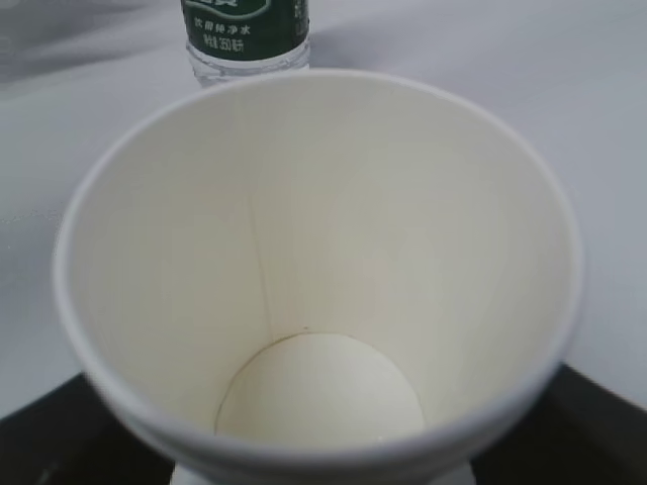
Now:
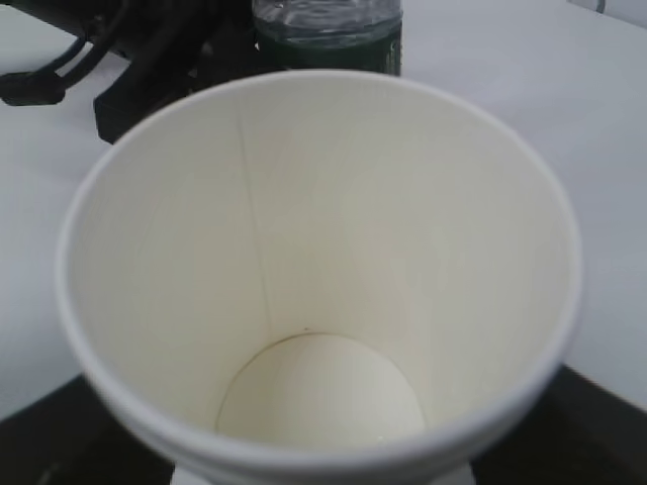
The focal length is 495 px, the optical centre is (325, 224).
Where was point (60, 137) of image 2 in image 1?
out of view
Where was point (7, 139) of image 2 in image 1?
out of view
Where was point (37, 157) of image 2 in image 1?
out of view
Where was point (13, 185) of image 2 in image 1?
out of view
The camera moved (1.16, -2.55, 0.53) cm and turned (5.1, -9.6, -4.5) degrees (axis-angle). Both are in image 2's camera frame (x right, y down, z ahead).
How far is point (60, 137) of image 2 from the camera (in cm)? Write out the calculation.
Match in image 1: out of view, so can't triangulate
Depth: about 34.7 cm
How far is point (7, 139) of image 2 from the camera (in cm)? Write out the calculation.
Match in image 1: out of view, so can't triangulate
Depth: about 35.1 cm
